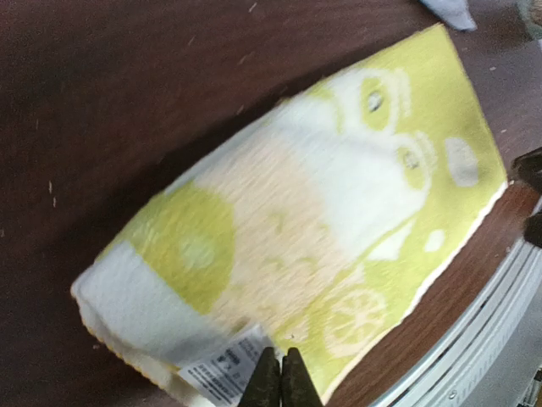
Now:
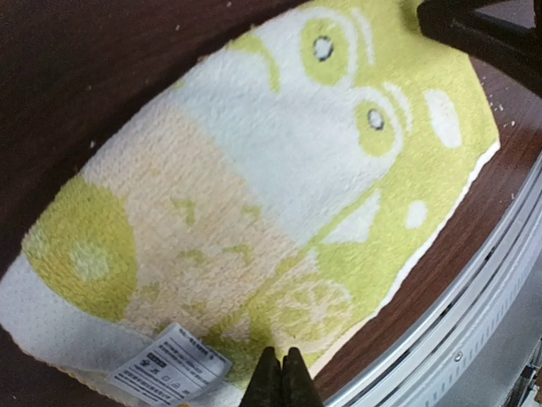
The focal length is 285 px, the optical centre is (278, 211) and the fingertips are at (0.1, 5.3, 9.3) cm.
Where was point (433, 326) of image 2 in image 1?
[430, 367]
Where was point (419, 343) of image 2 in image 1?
[417, 383]
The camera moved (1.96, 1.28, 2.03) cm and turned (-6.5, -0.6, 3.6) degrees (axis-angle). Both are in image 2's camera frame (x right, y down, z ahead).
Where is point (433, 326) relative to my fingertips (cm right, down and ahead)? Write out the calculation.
Same point in image 1: (430, 367)
Lens distortion: too large to triangulate
Depth by eye ≈ 17.0 cm
Right of the camera ≈ 10.9 cm
Down from the camera ≈ 8.0 cm
Offset = (right, down, depth) - fingertips = (10.9, 8.0, 17.0) - (0.1, 5.3, 9.3) = (10.8, 2.7, 7.7) cm
Between the fingers? no
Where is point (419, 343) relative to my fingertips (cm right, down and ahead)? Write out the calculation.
Same point in image 1: (417, 383)
Lens distortion: too large to triangulate
Depth by eye ≈ 16.6 cm
Right of the camera ≈ 9.7 cm
Down from the camera ≈ 9.1 cm
Offset = (right, down, depth) - fingertips = (9.7, 9.1, 16.6) - (0.1, 5.3, 9.3) = (9.6, 3.8, 7.3) cm
Between the fingers? no
